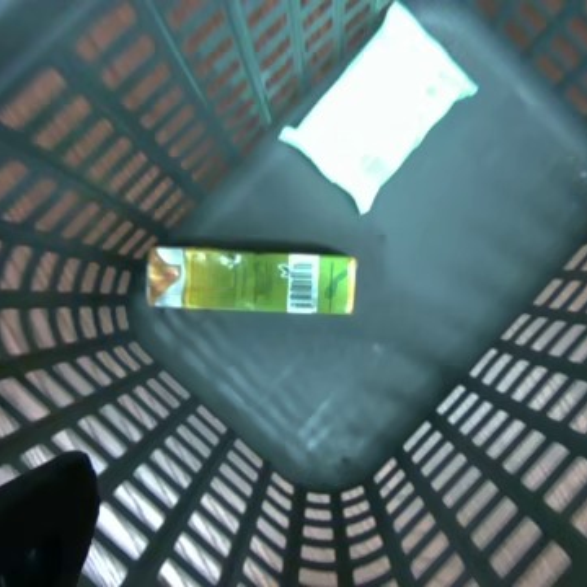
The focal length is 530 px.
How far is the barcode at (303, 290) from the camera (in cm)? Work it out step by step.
Real size ≈ 3.7 cm
Edges: (303, 255), (303, 312)
Size in pixels = 312 - 255 = 57 px
Distance from the camera = focal length * real size / size in pixels = 530 * 3.7 / 57 = 34.4 cm
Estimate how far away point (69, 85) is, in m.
0.20
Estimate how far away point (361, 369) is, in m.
0.41
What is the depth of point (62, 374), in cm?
27.6
